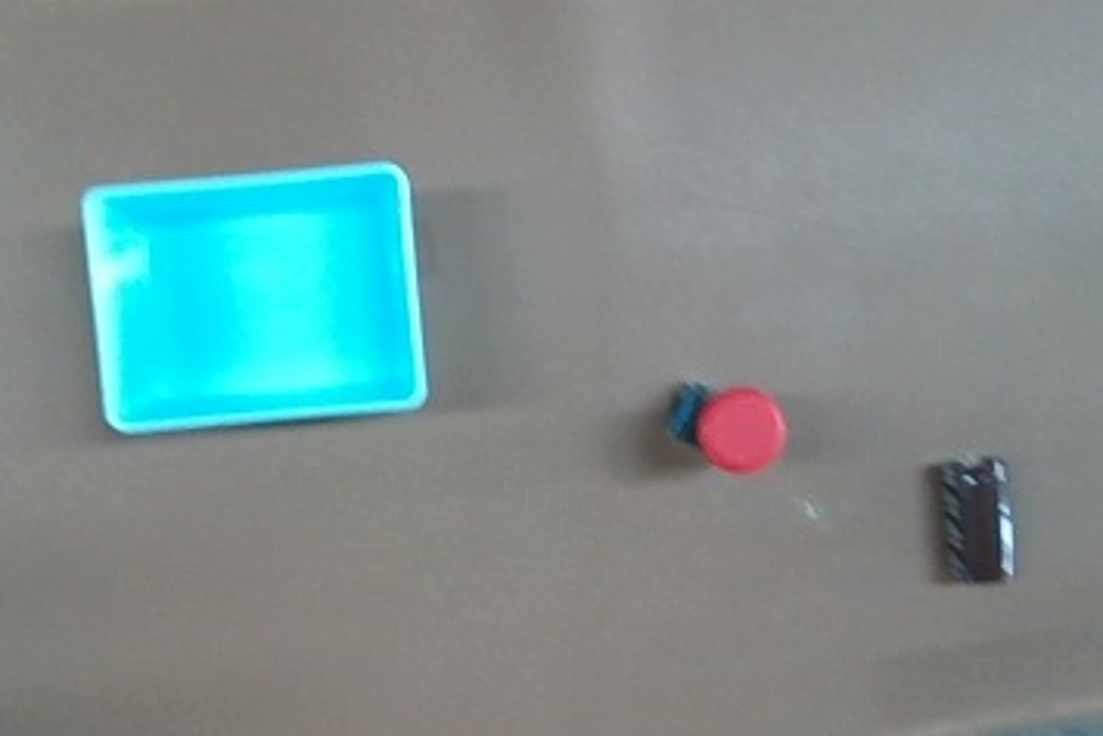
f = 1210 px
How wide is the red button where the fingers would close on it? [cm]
4.0 cm
